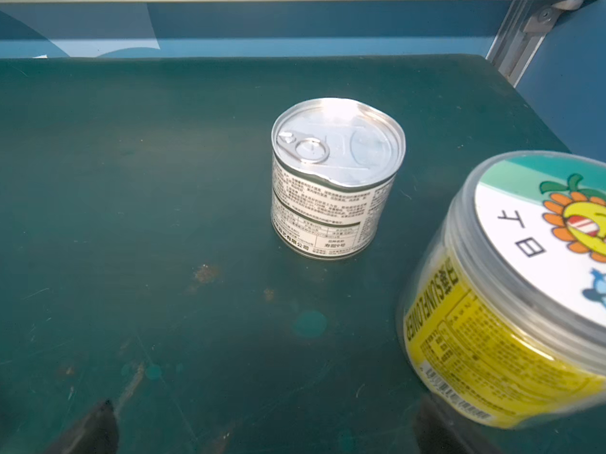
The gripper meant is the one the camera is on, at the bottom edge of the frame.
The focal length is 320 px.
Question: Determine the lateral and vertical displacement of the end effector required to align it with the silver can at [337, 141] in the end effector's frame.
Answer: 0.046 m to the right / 0.050 m up

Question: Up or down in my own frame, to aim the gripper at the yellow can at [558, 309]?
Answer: up

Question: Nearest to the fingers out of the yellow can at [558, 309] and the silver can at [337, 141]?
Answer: yellow can

